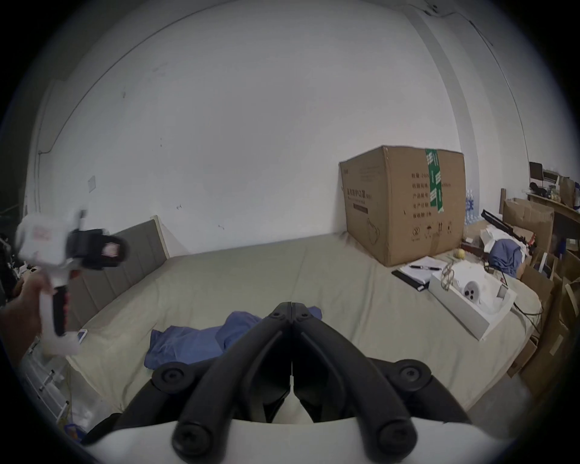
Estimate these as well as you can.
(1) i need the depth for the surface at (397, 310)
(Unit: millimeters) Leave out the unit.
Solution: 414
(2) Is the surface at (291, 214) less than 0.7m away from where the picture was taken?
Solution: No.
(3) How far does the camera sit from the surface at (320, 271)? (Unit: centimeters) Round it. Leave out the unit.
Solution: 73
